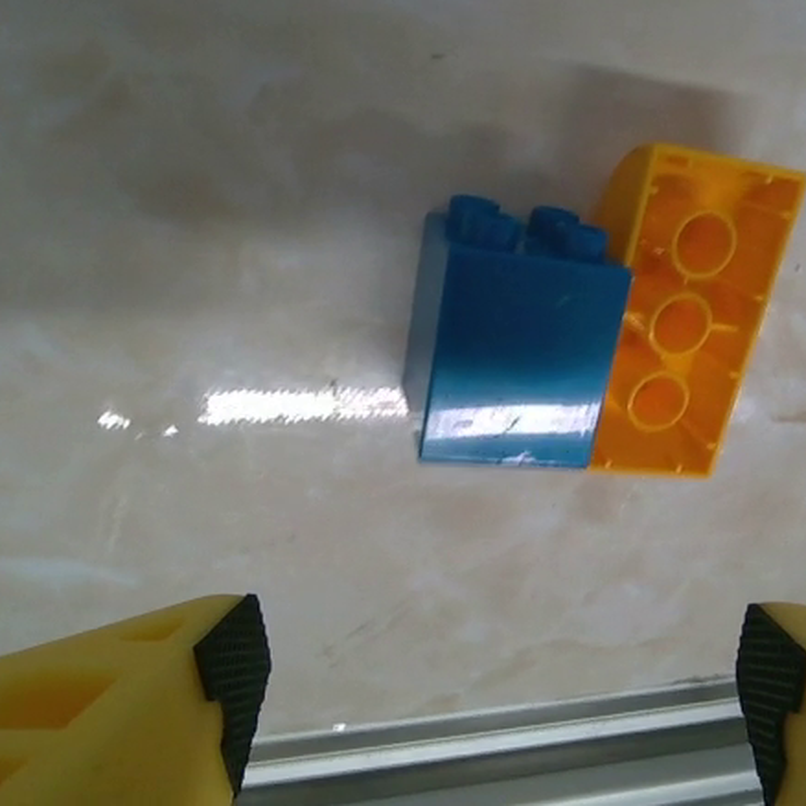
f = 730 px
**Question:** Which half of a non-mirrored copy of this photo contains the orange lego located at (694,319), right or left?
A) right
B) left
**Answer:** A

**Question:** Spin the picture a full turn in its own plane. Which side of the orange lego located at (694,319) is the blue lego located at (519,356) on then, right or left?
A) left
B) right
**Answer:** A

